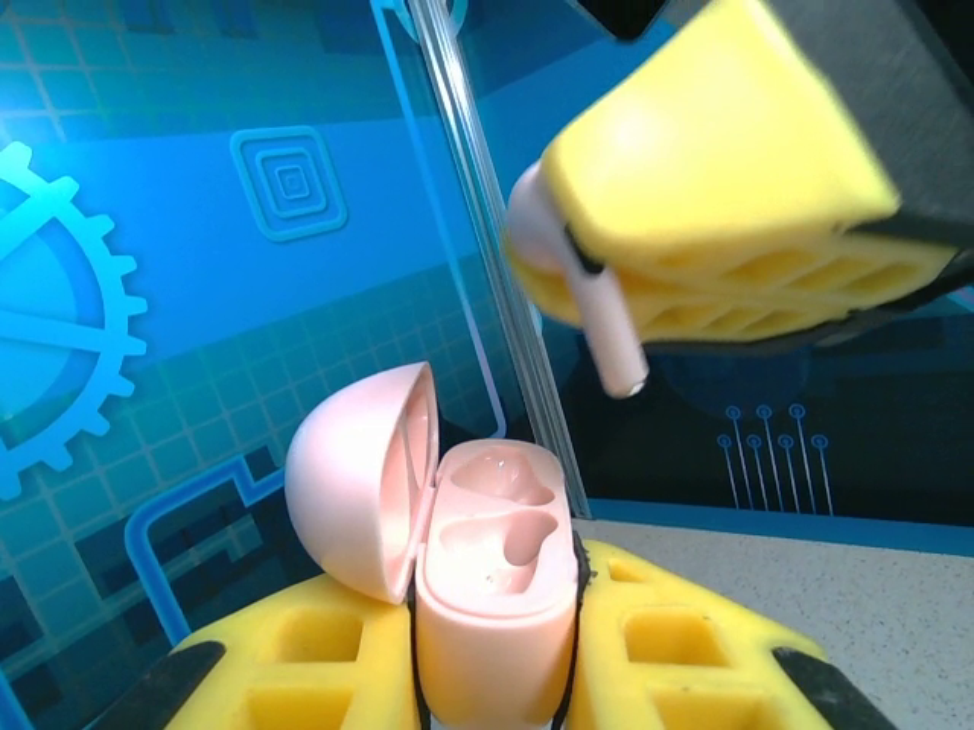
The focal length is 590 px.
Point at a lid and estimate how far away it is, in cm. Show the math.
Pixel: (362, 455)
Edge pixels: (345, 584), (373, 376)
Size in pixels = sqrt((373 - 345)**2 + (584 - 376)**2) = 210 px
Real size ~ 2.8 cm
Depth = focal length * real size / size in pixels = 590 * 2.8 / 210 = 7.9 cm
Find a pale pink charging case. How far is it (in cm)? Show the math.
Pixel: (481, 523)
Edge pixels: (343, 390), (567, 679)
Size in pixels = sqrt((567 - 343)**2 + (679 - 390)**2) = 366 px
Real size ~ 4.7 cm
Depth = focal length * real size / size in pixels = 590 * 4.7 / 366 = 7.6 cm
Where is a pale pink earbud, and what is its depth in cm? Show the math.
Pixel: (539, 236)
Edge pixels: (516, 186), (644, 384)
Size in pixels = sqrt((644 - 516)**2 + (384 - 186)**2) = 236 px
Real size ~ 3.1 cm
Depth = focal length * real size / size in pixels = 590 * 3.1 / 236 = 7.8 cm
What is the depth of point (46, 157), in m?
0.464
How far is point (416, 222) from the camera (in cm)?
75.3
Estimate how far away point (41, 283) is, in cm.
45.6
